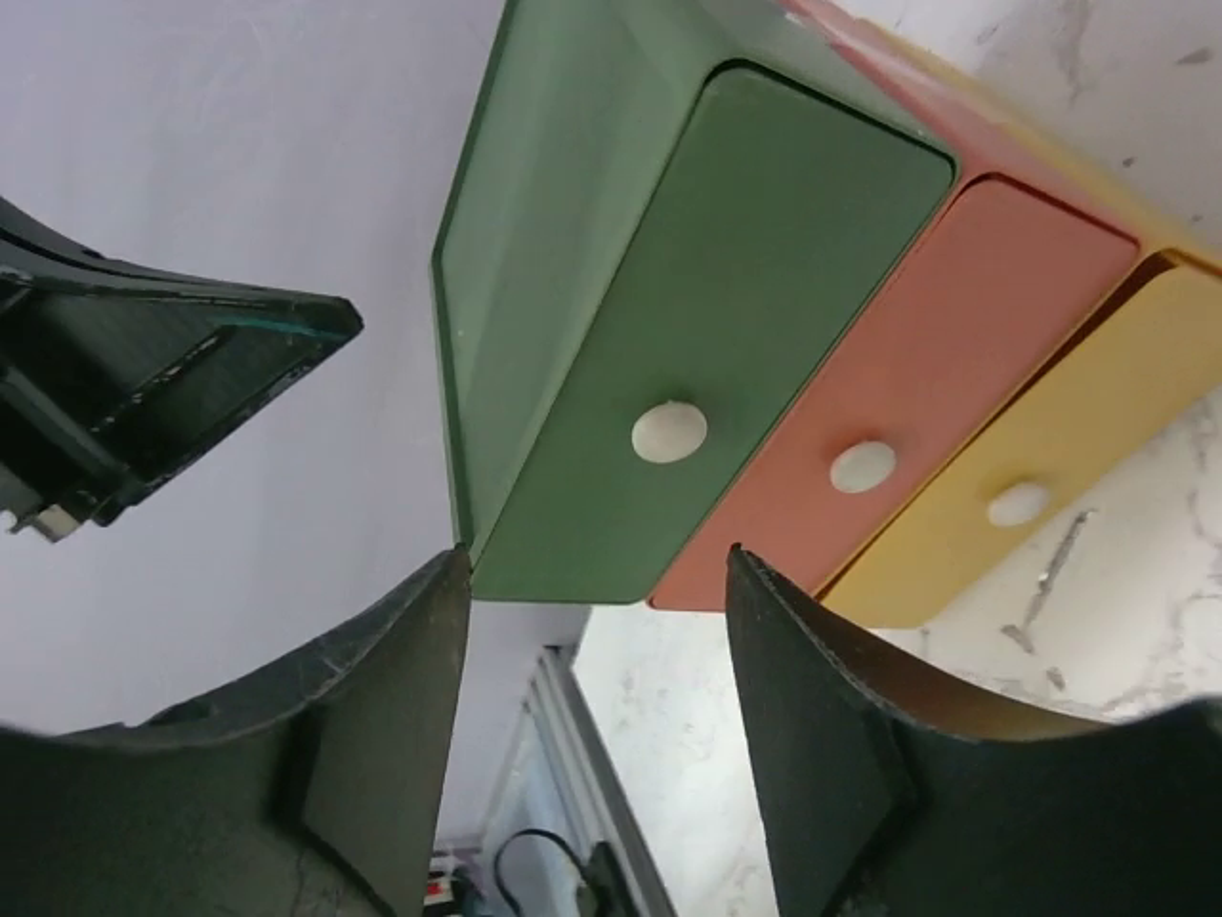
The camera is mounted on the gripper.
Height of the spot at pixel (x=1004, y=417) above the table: 7.3 cm
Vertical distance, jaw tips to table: 22.6 cm
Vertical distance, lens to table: 29.0 cm
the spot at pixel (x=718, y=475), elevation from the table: 15.9 cm
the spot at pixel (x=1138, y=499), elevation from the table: 0.0 cm
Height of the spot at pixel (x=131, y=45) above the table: 39.1 cm
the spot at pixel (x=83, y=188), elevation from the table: 41.2 cm
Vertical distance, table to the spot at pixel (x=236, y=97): 33.3 cm
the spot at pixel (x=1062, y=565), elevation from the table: 0.0 cm
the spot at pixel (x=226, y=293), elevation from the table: 30.5 cm
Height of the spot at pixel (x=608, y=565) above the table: 17.6 cm
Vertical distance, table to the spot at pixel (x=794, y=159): 19.3 cm
